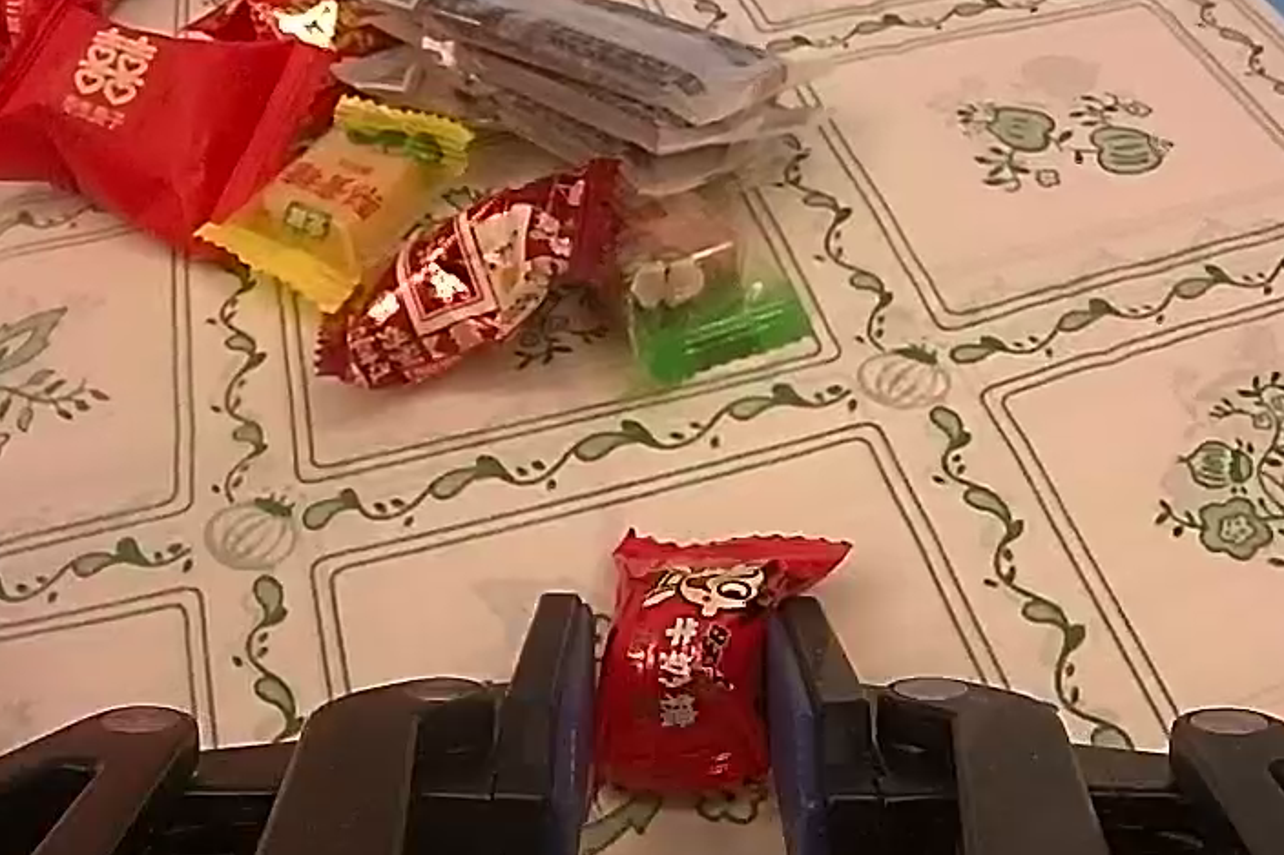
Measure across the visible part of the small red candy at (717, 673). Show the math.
Actual size ≈ 2.9 cm
Endpoints: (704, 799), (732, 539)
Size in the image = √((732 - 704)² + (799 - 539)²) = 262 px
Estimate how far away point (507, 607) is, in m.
0.18
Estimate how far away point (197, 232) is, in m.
0.23
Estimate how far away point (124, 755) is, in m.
0.08
